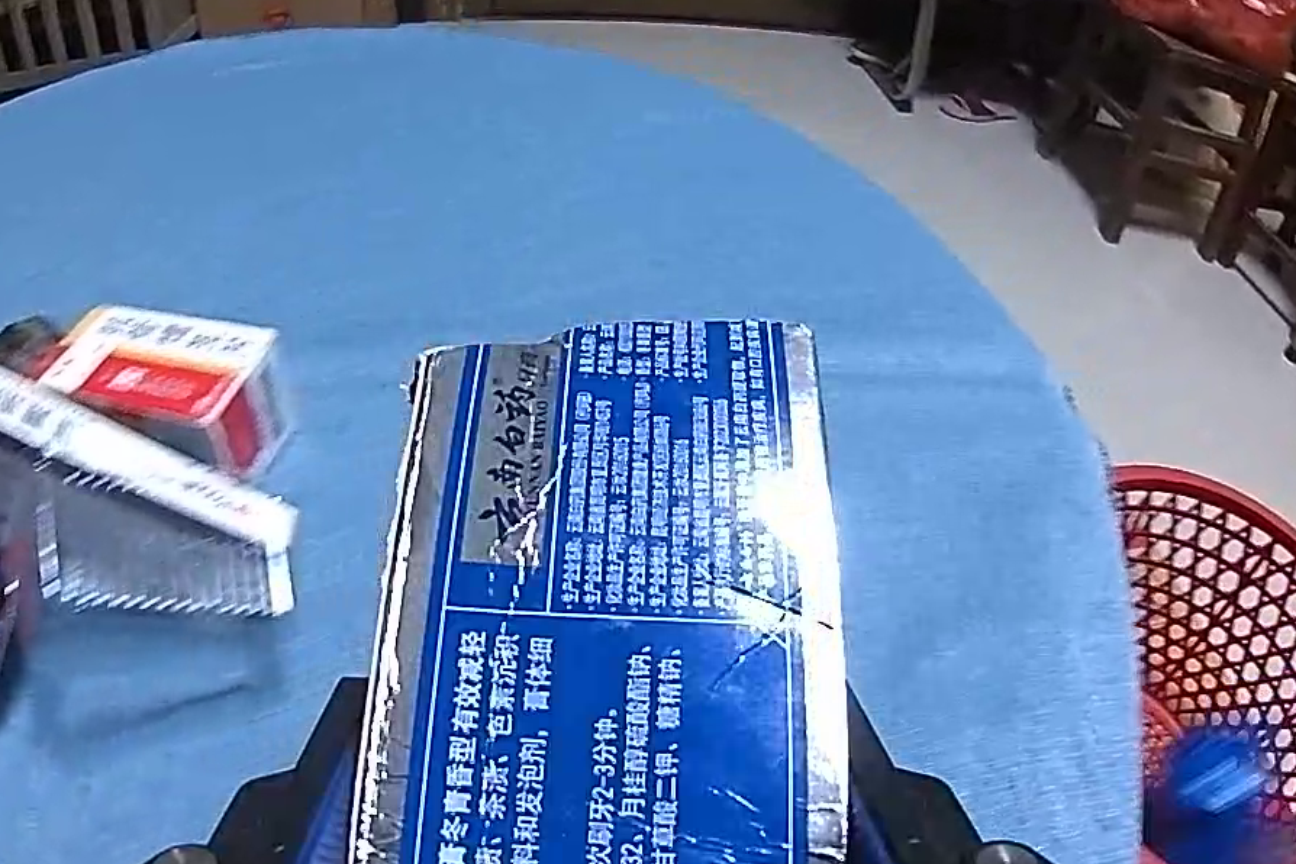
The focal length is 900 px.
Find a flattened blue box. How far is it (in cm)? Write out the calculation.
Pixel: (606, 680)
Edges: (371, 662), (844, 662)
Span in the image = 844 - 371 = 473 px
Physical span ≈ 5.3 cm
Distance from the camera = focal length * physical span / span in the image = 900 * 5.3 / 473 = 10.1 cm
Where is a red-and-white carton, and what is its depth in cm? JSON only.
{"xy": [173, 379], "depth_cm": 27.8}
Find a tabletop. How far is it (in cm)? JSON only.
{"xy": [351, 199], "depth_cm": 44.7}
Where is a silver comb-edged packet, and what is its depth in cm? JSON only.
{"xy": [123, 515], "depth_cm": 22.3}
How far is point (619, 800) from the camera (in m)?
0.087
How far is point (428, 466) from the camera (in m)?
0.111
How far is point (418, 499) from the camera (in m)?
0.109
